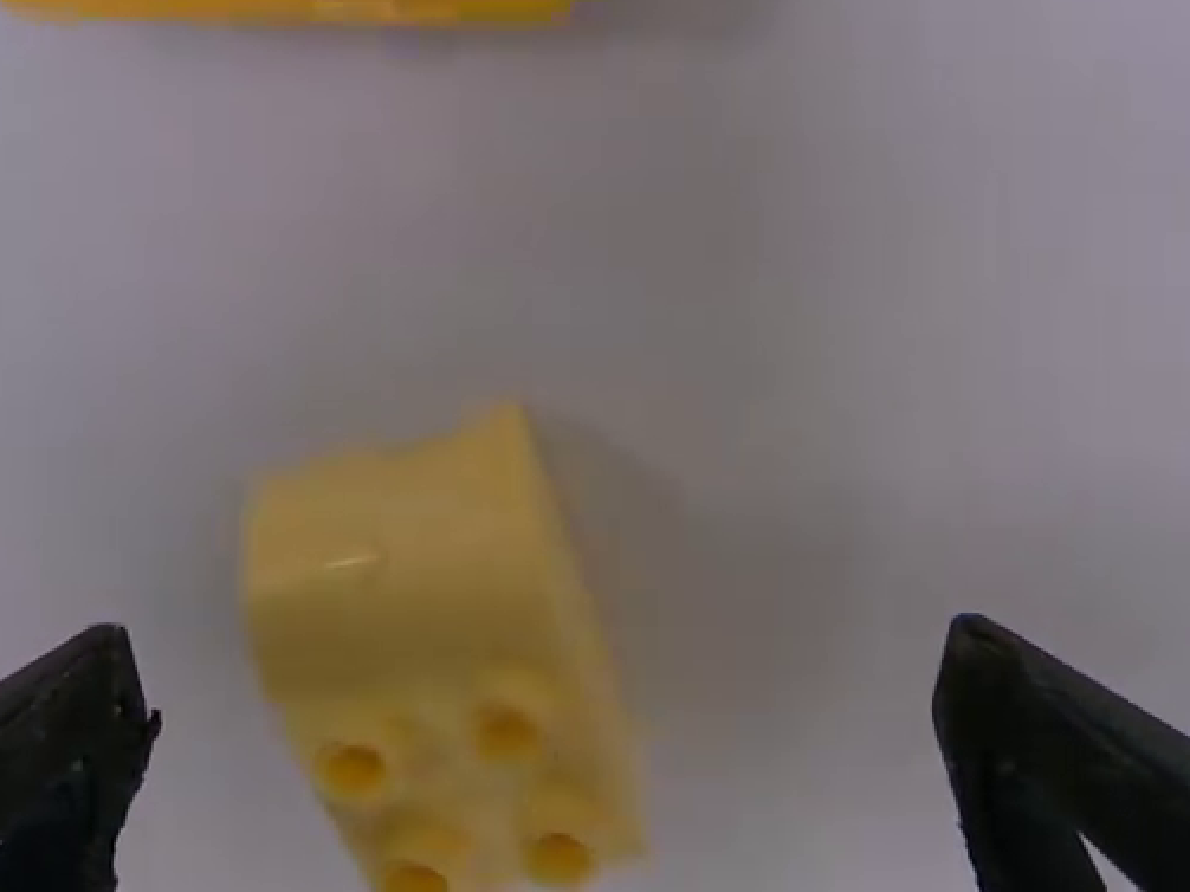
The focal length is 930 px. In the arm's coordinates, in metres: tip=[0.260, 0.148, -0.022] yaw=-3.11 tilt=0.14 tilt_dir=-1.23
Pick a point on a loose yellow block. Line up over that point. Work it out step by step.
Loose yellow block: at (417, 585)
Going straight down, the gripper lands at: (542, 675)
Offset right in the image ≈ -0.012 m
Offset up in the image ≈ 0.013 m
Image right, in the arm's axes = (cos(yaw), sin(yaw)) = (cos(-3.11), sin(-3.11)) = (-1.000, -0.032)
Image up, in the arm's axes = (-sin(yaw), cos(yaw)) = (0.032, -1.000)
Move = offset right * image right + offset up * image up = -0.012 * (-1.000, -0.032) + 0.013 * (0.032, -1.000) = (0.012, -0.013) m
Target = tip + move = (0.260, 0.148) + (0.012, -0.013) = (0.272, 0.135) m
Distance to move = sqrt(0.012^2 + (-0.013)^2) = 0.018 m
Lined up before moving (within 0.02 m)? 0.018 < 0.02, so yes
